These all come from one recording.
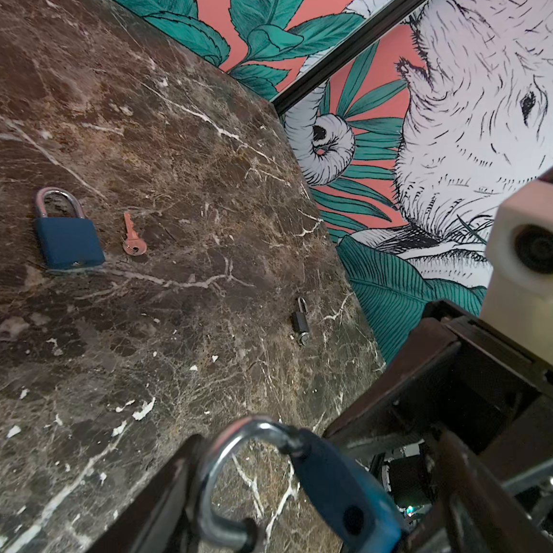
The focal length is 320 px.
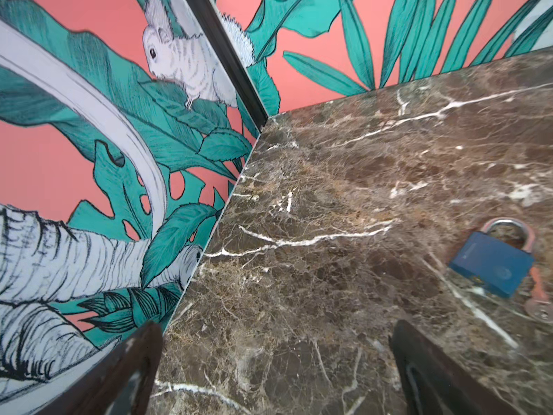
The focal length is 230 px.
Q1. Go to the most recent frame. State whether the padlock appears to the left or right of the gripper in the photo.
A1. Right

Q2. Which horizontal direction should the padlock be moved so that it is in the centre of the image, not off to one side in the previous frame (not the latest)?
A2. Right

